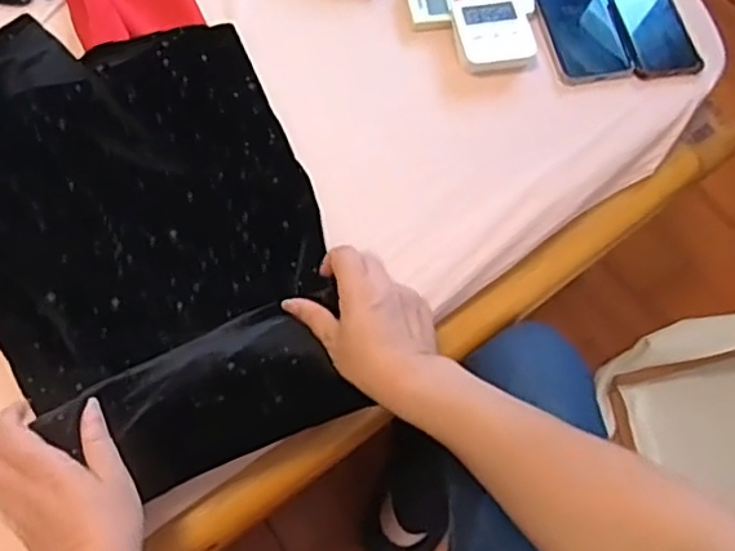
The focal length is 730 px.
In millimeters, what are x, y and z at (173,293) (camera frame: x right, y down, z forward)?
(-173, 15, 632)

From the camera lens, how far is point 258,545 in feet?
3.462

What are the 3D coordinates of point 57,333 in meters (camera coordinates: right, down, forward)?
(-0.263, 0.048, 0.598)

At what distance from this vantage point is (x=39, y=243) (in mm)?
611

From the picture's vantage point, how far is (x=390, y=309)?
598mm

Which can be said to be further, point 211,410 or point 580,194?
point 580,194

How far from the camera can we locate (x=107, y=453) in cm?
54.5

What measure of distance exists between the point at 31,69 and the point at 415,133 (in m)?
0.393

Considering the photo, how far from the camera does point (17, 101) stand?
2.145ft

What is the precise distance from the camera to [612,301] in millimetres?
1309

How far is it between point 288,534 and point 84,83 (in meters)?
0.695

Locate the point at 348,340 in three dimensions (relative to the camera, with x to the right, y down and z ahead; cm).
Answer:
(-1.9, 5.0, 59.5)

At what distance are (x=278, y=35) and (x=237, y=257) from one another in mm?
274

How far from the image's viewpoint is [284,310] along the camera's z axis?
633mm

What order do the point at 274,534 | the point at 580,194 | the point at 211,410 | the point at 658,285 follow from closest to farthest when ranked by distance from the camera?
1. the point at 211,410
2. the point at 580,194
3. the point at 274,534
4. the point at 658,285

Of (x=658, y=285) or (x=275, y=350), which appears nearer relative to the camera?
(x=275, y=350)

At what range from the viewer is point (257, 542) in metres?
1.054

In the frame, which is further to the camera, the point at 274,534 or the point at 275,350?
the point at 274,534

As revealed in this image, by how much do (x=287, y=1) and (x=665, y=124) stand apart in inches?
16.30

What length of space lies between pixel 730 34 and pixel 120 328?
132.8 cm

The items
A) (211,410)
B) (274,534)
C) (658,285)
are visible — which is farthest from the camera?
(658,285)

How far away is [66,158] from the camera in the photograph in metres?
0.655

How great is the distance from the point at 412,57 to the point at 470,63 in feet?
0.203
